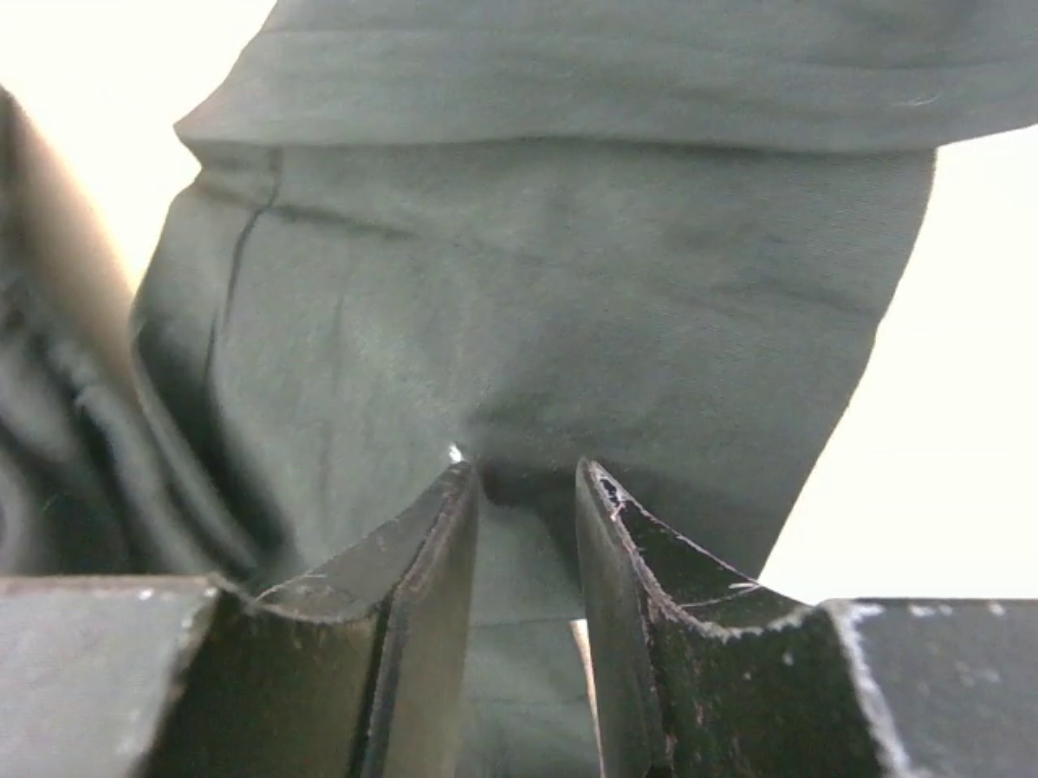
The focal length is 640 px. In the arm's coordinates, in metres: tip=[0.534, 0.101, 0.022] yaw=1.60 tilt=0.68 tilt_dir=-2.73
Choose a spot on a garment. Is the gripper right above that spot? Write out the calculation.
Garment: pixel (536, 235)
Spot straight below the gripper: (531, 469)
Offset right in the image: about 0.001 m
Offset up in the image: about 0.055 m
Image right, in the arm's axes = (cos(yaw), sin(yaw)) = (cos(1.60), sin(1.60)) = (-0.029, 1.000)
Image up, in the arm's axes = (-sin(yaw), cos(yaw)) = (-1.000, -0.029)
Move = offset right * image right + offset up * image up = 0.001 * (-0.029, 1.000) + 0.055 * (-1.000, -0.029) = (-0.055, -0.001) m
Goal = tip + move = (0.534, 0.101) + (-0.055, -0.001) = (0.479, 0.100) m
Distance to move = sqrt((-0.055)^2 + (-0.001)^2) = 0.055 m
Lined up (within 0.02 m)? 0.055 >= 0.02, so no
